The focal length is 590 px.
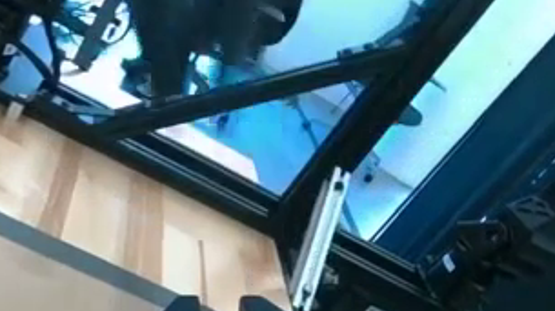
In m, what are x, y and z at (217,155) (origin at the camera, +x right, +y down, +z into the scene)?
(-0.077, 0.000, 0.742)

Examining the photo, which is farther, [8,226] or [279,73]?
[279,73]

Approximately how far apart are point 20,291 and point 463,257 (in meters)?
0.557

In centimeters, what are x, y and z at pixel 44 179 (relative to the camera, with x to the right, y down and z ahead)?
(-20.5, 1.9, 49.5)

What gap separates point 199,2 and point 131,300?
299 mm

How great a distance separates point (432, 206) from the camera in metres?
2.776

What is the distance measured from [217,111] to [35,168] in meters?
0.186

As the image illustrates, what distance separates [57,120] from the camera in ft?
1.885

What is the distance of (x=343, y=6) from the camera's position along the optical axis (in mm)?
3767

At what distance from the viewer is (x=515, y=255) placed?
0.722 metres

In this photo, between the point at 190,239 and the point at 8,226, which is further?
the point at 190,239

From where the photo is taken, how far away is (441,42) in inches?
23.29

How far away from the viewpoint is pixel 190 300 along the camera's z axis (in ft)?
0.323

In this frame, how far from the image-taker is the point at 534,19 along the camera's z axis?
291.0 cm

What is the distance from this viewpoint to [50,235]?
437 millimetres

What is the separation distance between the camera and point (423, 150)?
330.6 cm

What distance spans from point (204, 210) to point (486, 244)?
13.59 inches

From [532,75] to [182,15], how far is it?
2.706 meters

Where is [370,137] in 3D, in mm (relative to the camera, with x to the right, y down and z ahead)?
(91, -17, 634)

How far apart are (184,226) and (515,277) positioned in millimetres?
410
